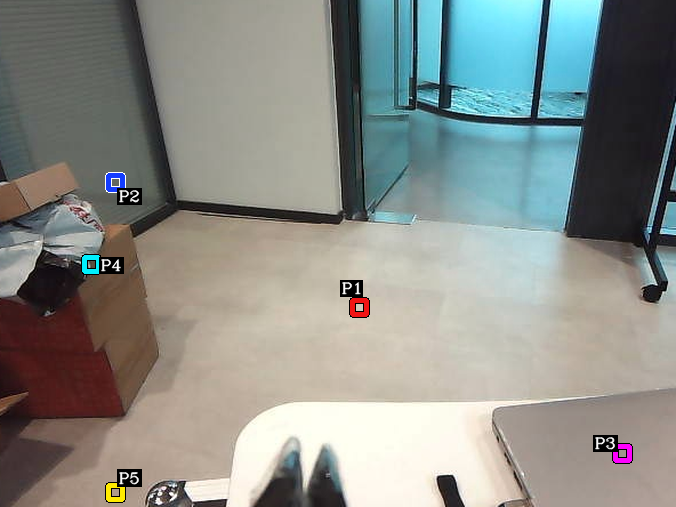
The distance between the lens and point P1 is 1.89 metres.
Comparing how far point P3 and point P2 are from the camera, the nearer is point P3.
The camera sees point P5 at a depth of 1.22 metres.
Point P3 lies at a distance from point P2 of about 2.54 metres.
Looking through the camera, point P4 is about 1.30 metres away.
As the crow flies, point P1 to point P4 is 0.92 metres.
